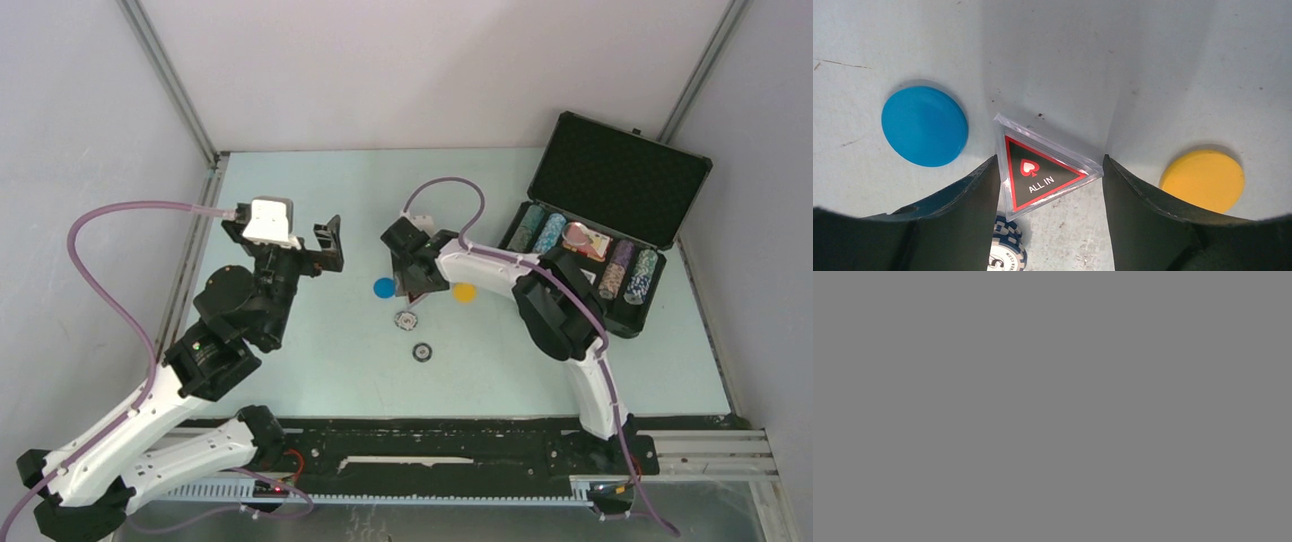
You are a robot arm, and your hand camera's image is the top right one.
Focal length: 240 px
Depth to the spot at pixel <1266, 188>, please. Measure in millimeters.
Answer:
155mm, roughly.
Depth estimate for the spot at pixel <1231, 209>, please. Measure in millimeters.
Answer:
The spot at pixel <1231, 209> sits about 162mm away.
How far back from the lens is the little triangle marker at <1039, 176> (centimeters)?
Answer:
I'd estimate 14.6cm.
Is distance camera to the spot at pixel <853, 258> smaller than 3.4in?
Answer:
yes
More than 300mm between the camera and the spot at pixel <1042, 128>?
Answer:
no
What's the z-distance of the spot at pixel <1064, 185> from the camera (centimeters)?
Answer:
Close to 14.7cm.
